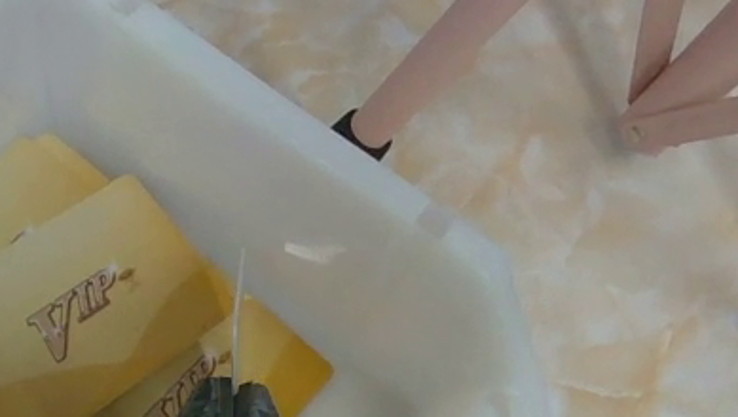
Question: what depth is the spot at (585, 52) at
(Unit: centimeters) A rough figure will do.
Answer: About 33 centimeters.

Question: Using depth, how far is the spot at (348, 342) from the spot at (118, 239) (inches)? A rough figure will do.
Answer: It comes to 3 inches.

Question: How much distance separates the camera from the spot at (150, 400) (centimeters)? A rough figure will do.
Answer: Depth: 22 centimeters.

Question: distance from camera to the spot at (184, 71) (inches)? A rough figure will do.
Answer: Looks like 7 inches.

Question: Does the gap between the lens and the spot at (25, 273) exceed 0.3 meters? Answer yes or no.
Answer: no

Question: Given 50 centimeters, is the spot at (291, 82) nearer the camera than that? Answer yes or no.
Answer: yes

